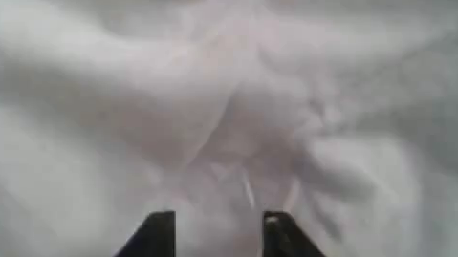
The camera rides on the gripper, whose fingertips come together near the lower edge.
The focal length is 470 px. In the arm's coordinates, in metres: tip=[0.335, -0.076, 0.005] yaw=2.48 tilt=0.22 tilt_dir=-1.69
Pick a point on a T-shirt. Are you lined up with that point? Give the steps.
T-shirt: at (56, 104)
Where the gripper would land: (232, 206)
Gap right in the image ≈ -0.057 m
Gap up in the image ≈ 0.031 m
Image right, in the arm's axes = (cos(yaw), sin(yaw)) = (cos(2.48), sin(2.48)) = (-0.789, 0.614)
Image up, in the arm's axes = (-sin(yaw), cos(yaw)) = (-0.614, -0.789)
Move = gap right × image right + gap up × image up = -0.057 × (-0.789, 0.614) + 0.031 × (-0.614, -0.789) = (0.026, -0.059) m
New position = tip + move = (0.335, -0.076) + (0.026, -0.059) = (0.361, -0.135) m
Distance to move = √(0.026² + (-0.059)²) = 0.064 m
Lined up (within 0.02 m)? 0.064 ≥ 0.02, so no
